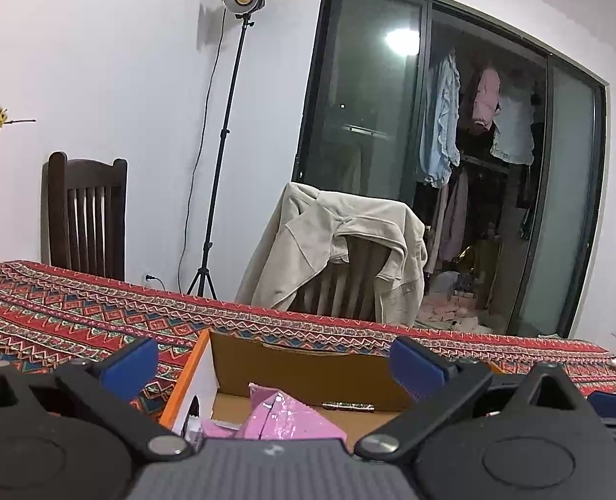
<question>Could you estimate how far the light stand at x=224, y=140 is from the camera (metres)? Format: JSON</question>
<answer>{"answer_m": 1.65}</answer>
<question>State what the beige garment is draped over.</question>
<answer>The beige garment is draped over the back of a chair.</answer>
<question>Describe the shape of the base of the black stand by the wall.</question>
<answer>The base is a tripod with legs that spread outward.</answer>
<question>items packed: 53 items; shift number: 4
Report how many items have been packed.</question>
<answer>53 items have been packed.</answer>
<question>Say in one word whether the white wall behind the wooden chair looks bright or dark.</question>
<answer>Bright</answer>
